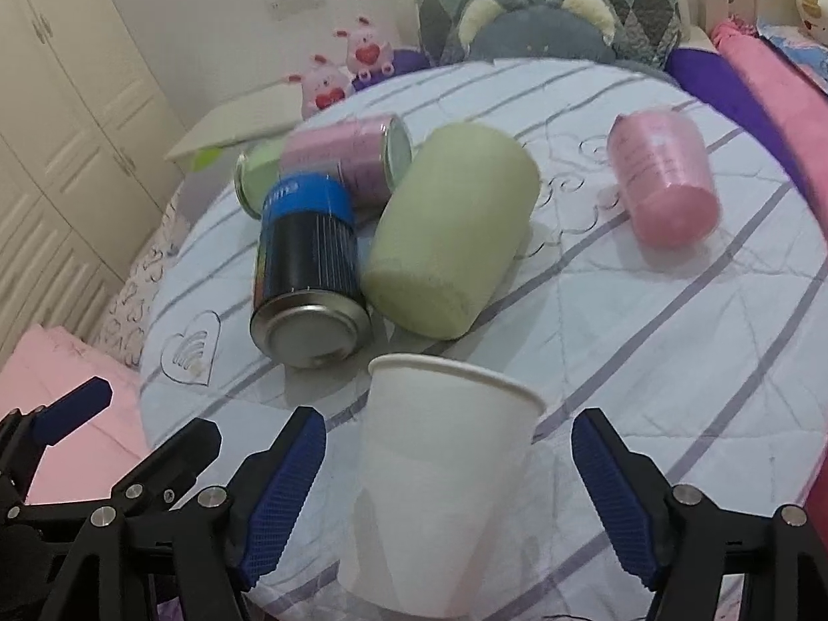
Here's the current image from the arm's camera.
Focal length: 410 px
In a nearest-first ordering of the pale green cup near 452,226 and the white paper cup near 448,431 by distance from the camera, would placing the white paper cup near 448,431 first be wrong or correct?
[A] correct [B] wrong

A

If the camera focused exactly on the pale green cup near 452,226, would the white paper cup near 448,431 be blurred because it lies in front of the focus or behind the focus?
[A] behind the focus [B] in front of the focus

B

